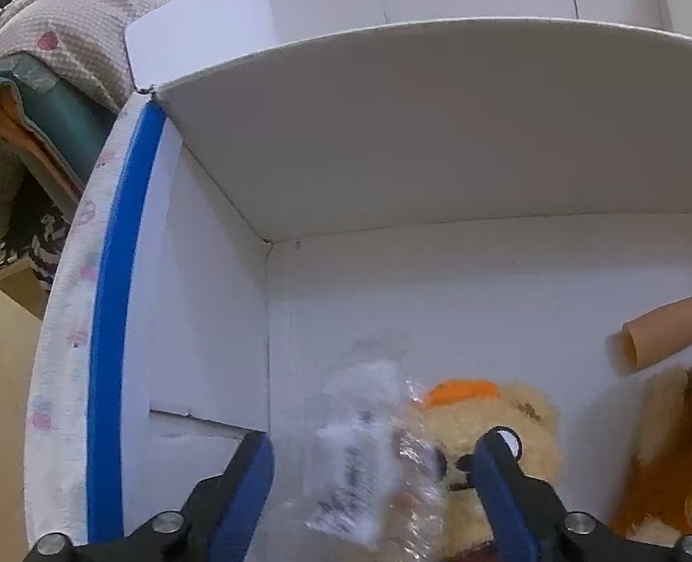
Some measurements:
* **the white cardboard box seen at column 447, row 157 depth (from camera) (m):** 0.173
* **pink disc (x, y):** not visible
* **depth at the spot at pixel column 688, row 262 (m):** 0.180
* **lens-to-small tan cardboard tube distance (m):** 0.159
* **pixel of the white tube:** not in frame
